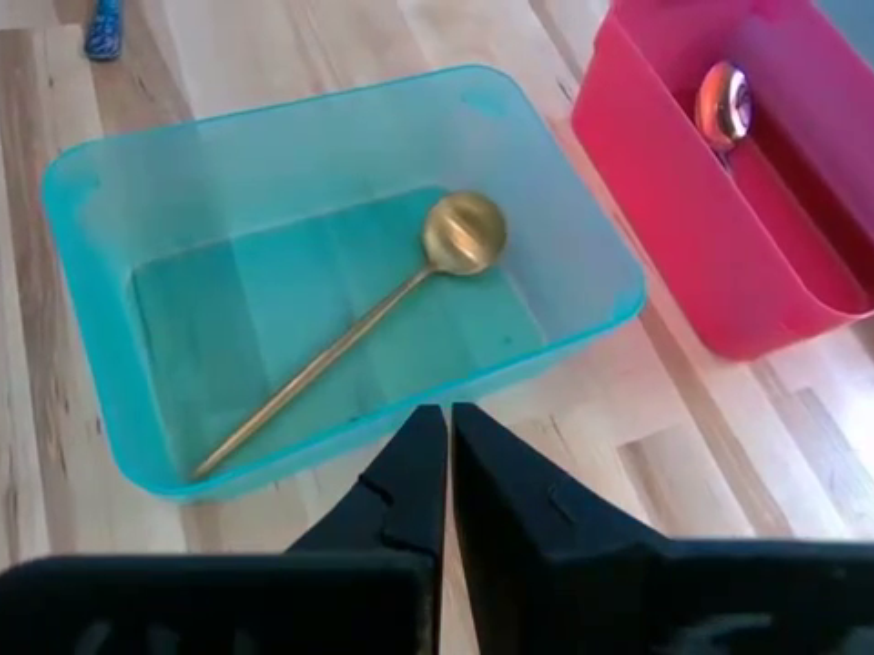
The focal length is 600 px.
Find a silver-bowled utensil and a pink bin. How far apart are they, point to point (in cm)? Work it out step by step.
Silver-bowled utensil: pixel (723, 106), depth ≈ 34.3 cm
Pink bin: pixel (818, 237), depth ≈ 33.2 cm
Gap across the image ≈ 9.1 cm
Depth gap = 34.3 - 33.2 = 1.1 cm
Straight-line distance = √(gap across the image² + depth gap²) = √(9.1² + 1.1²) = 9.2 cm
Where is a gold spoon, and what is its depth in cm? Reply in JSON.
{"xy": [343, 337], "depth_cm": 25.7}
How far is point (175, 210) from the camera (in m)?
0.243
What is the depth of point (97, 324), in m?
0.191
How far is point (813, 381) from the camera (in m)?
0.292
